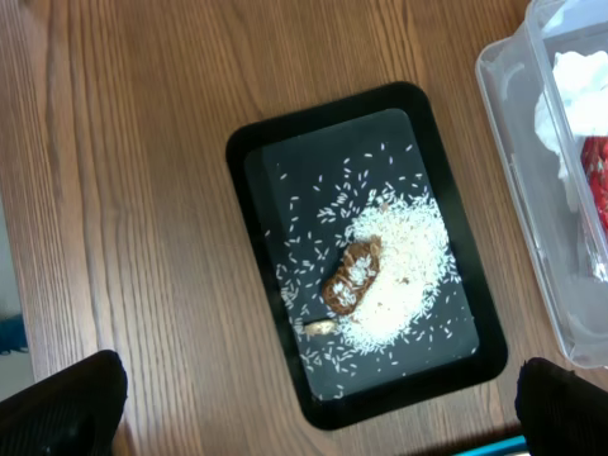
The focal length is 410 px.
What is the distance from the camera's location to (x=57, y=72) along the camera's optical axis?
41.2 centimetres

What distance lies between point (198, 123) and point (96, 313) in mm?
205

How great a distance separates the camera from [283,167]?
397mm

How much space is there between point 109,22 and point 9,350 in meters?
1.165

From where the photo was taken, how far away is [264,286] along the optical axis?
0.380 m

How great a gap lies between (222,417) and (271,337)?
87 millimetres

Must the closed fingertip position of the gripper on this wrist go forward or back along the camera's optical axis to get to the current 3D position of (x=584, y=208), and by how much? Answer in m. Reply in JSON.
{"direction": "forward", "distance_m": 0.195}

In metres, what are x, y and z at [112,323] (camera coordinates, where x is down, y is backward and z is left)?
(0.090, -0.396, 0.181)

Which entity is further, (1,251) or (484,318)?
(1,251)

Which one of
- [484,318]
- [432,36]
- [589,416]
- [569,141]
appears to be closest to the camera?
[589,416]

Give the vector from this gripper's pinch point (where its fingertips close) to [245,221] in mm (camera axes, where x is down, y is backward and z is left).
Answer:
(-41, -290, 58)

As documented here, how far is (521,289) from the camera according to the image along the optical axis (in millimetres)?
385

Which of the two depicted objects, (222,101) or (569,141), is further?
(222,101)

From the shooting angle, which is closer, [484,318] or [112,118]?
[484,318]

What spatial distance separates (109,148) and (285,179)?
0.173 meters

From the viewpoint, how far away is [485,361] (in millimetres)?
370

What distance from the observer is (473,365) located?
0.377 meters

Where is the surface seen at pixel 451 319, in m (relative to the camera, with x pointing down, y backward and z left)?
(0.087, -0.383, -0.140)

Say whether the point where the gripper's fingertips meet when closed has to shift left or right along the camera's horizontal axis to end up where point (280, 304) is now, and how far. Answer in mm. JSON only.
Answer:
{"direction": "left", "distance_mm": 25}

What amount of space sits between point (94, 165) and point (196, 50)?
5.91 inches

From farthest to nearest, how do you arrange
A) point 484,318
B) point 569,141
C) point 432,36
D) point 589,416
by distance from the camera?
point 432,36, point 484,318, point 569,141, point 589,416

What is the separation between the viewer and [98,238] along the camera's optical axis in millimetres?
401

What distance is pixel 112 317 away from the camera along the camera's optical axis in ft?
1.299

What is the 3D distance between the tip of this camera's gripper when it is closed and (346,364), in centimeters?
30.7

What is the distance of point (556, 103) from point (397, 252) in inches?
6.99

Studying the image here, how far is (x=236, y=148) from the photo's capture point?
386mm

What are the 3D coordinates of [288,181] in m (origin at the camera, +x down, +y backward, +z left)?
(-0.044, -0.396, 0.015)
